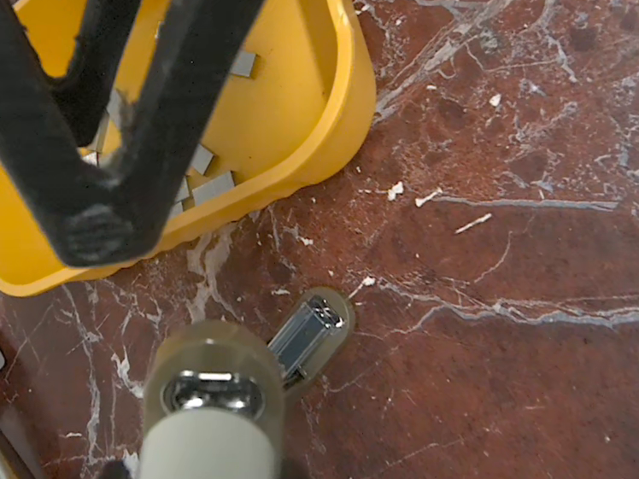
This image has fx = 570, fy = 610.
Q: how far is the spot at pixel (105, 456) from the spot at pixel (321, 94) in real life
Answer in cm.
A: 23.2 cm
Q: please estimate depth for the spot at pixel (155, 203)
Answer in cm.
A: 8.8 cm
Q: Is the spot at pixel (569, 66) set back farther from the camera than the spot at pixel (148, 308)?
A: no
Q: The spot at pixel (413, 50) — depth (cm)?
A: 27.6 cm
